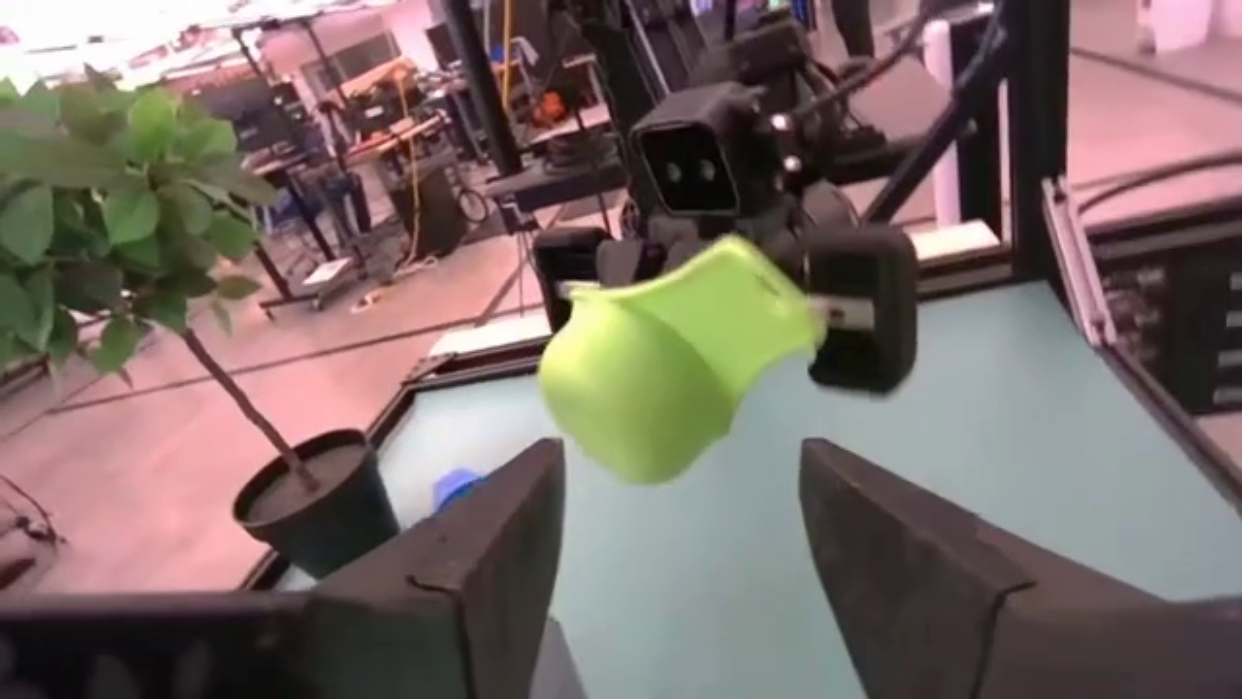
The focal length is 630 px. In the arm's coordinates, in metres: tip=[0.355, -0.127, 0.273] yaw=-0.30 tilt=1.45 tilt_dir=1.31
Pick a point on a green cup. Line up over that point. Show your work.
Green cup: pixel (670, 360)
Where the gripper would land: below the picture
Gap right in the picture: about 0.000 m
Gap up in the picture: about 0.037 m
Picture right, in the arm's axes = (cos(yaw), sin(yaw)) = (cos(-0.30), sin(-0.30)) = (0.955, -0.296)
Picture up, in the arm's axes = (-sin(yaw), cos(yaw)) = (0.296, 0.955)
Move = gap right * picture right + gap up * picture up = 0.000 * (0.955, -0.296) + 0.037 * (0.296, 0.955) = (0.011, 0.035) m
New position = tip + move = (0.355, -0.127) + (0.011, 0.035) = (0.366, -0.092) m
Distance to move = sqrt(0.011^2 + 0.035^2) = 0.037 m
Already lined up (within 0.02 m)? 0.037 >= 0.02, so no
